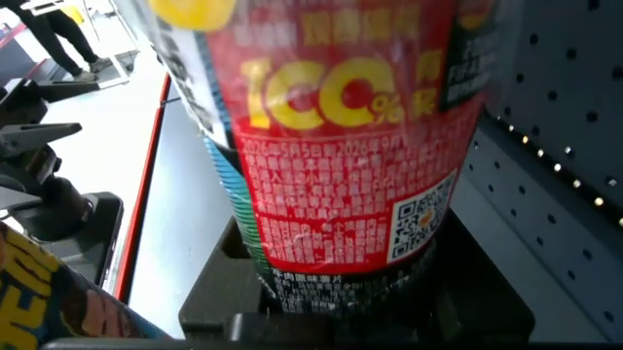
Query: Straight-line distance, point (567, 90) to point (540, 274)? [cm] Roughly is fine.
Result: 12 cm.
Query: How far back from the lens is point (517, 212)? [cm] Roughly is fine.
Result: 22 cm.
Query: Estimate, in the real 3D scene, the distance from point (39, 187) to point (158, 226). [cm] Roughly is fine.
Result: 24 cm.
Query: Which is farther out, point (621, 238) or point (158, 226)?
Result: Point (158, 226).
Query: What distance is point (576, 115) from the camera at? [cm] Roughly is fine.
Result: 18 cm.
